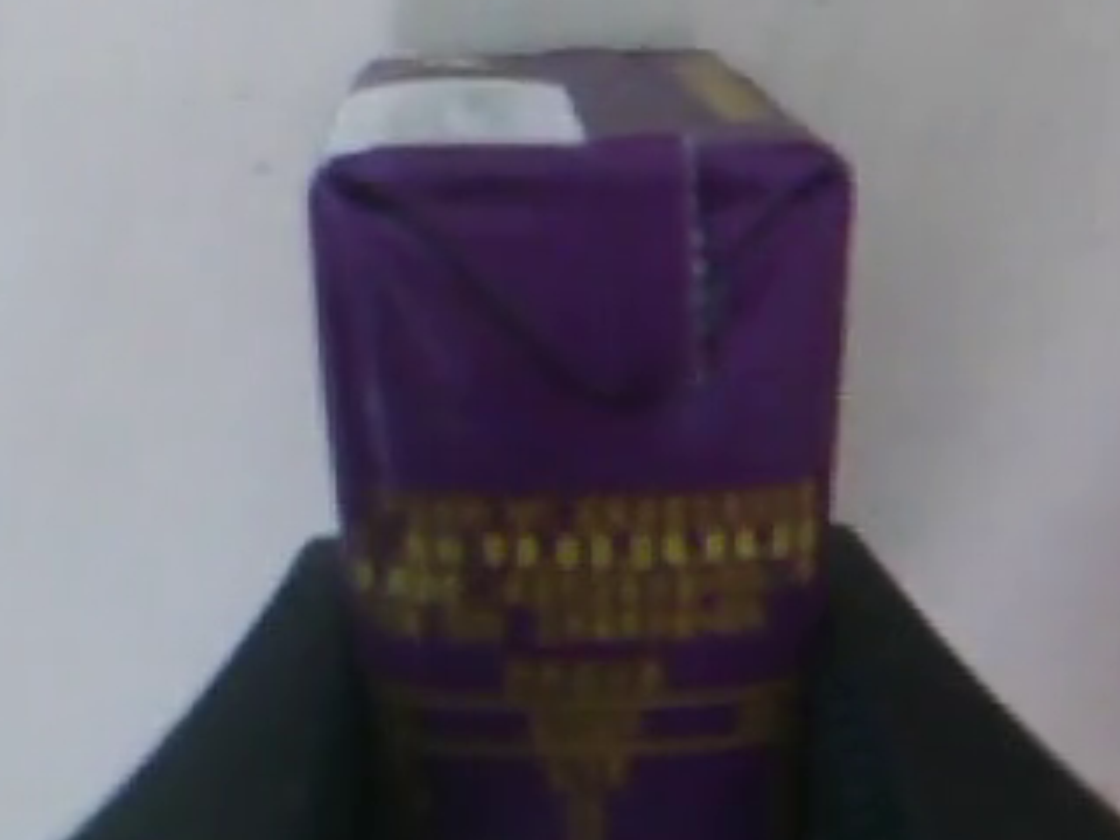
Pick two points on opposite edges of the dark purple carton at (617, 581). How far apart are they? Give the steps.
Real span ≈ 2.6 cm
Endpoints: (351, 581), (820, 581)
Span in the image = 820 - 351 = 469 px
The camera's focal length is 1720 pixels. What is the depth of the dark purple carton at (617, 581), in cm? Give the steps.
Distance = focal length · real span / span in the image = 1720 · 2.6 / 469 = 9.5 cm
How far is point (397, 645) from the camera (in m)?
0.093
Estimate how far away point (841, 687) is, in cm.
9.5
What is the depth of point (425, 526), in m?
0.092
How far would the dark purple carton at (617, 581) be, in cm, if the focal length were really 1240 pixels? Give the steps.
Distance = focal length · real span / span in the image = 1240 · 2.6 / 469 = 6.9 cm
